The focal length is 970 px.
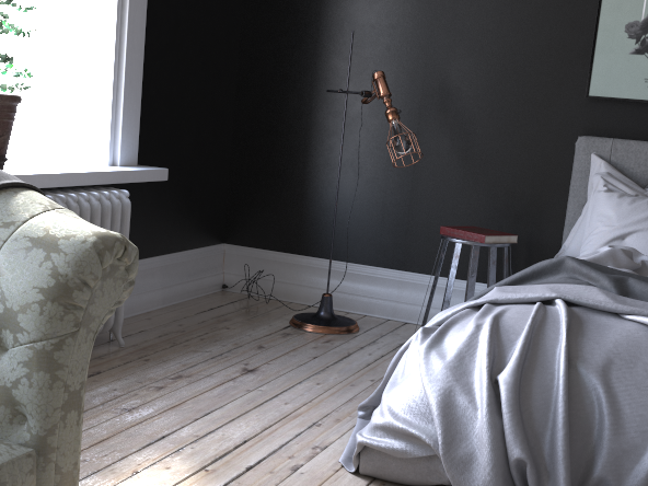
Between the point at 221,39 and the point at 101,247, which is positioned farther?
the point at 221,39

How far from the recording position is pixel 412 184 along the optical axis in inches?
247

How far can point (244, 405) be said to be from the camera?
425 centimetres

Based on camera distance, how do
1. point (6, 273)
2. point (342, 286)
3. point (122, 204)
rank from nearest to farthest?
point (6, 273), point (122, 204), point (342, 286)

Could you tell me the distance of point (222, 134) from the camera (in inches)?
260

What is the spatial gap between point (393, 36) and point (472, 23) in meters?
0.51

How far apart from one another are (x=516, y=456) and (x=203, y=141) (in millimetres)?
3793

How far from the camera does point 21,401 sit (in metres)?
2.40

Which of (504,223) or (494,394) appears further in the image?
(504,223)

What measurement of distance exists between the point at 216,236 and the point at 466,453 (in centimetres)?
379

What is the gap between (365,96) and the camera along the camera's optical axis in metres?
5.57

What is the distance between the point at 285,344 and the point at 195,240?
1.33 meters

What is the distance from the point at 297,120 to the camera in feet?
21.4

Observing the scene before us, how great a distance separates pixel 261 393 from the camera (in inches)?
175

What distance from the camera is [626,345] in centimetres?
333

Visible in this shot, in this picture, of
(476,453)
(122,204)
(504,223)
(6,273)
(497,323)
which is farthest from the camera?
(504,223)

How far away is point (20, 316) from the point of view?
2403 millimetres

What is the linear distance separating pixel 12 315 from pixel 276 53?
440 centimetres

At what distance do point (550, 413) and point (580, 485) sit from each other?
0.81 feet

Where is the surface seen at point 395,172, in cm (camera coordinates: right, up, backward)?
(46, 45, -631)

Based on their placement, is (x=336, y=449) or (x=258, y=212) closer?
(x=336, y=449)

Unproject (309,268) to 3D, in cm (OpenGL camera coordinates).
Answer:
(-10, -18, -657)

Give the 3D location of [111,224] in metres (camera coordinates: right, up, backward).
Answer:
(-1.07, 0.09, -4.86)
